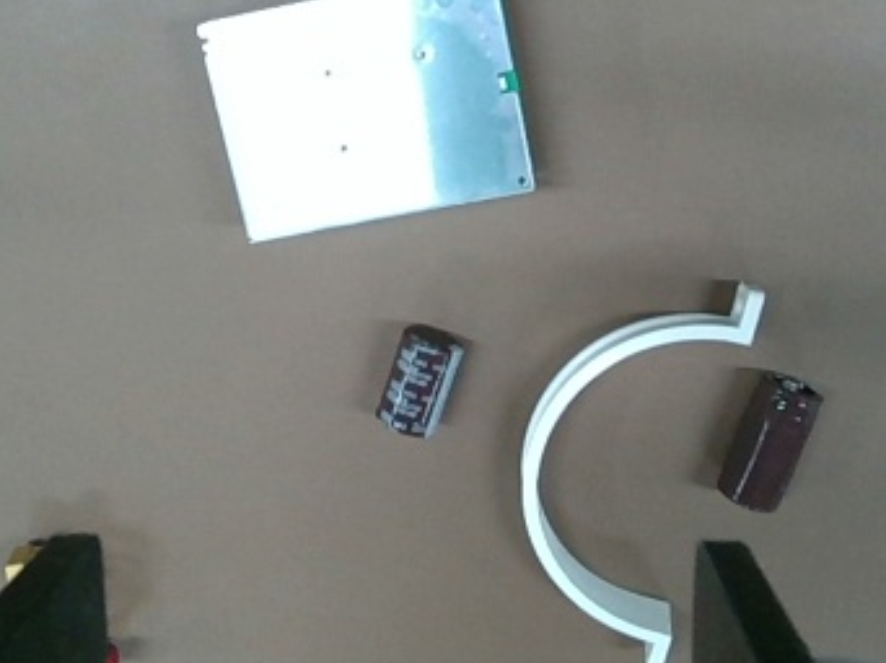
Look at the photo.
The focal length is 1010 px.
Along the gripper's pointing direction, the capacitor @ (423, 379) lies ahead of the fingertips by 30.1 centimeters.
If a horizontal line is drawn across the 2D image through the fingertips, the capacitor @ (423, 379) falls above it.
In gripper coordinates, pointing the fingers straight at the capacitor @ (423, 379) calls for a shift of 0.8 centimeters left and 4.0 centimeters down.
